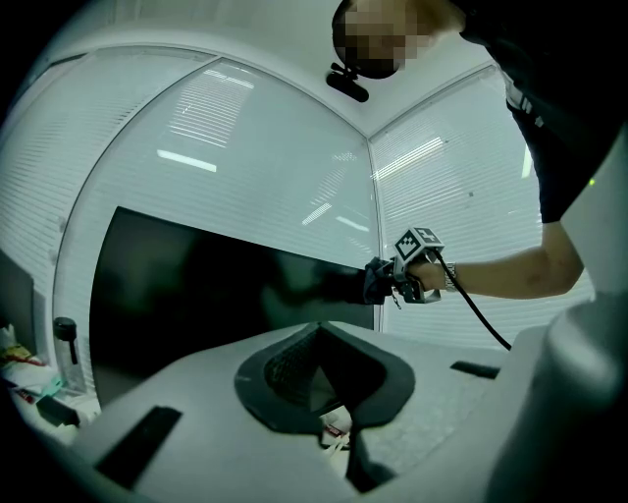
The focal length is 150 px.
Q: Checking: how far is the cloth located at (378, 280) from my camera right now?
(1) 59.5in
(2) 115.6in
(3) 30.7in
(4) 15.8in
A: 4
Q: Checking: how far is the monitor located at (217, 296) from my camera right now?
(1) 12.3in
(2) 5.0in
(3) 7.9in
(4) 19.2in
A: 3
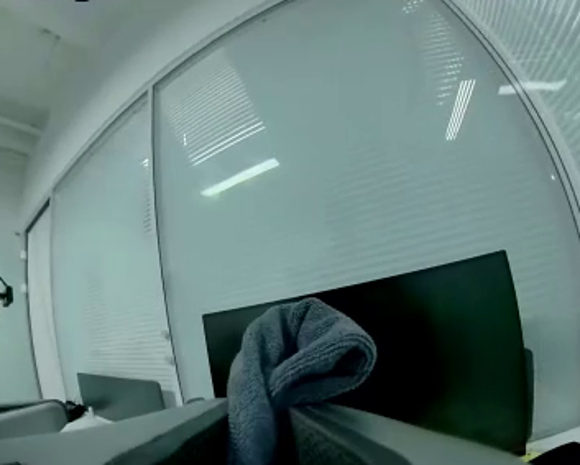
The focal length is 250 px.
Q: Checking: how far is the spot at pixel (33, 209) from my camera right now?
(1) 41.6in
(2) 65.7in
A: 2
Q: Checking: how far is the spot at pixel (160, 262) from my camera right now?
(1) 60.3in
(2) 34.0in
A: 2
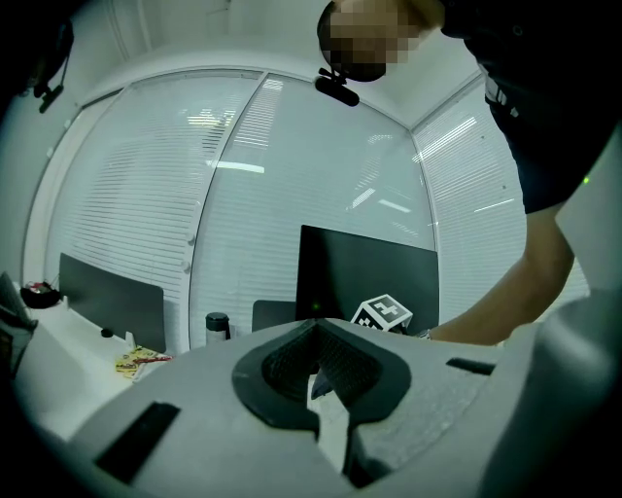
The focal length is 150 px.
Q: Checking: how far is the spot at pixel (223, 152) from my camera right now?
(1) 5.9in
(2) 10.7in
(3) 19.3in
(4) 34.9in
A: 3
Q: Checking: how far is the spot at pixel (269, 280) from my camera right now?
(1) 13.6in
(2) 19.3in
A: 2
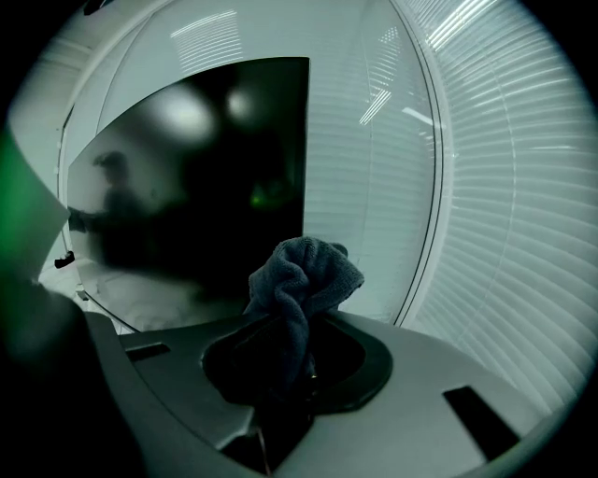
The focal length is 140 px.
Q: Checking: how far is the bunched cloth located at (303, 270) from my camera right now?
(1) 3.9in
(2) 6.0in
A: 1
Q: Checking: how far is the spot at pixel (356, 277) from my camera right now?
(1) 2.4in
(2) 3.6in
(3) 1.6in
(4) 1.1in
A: 2
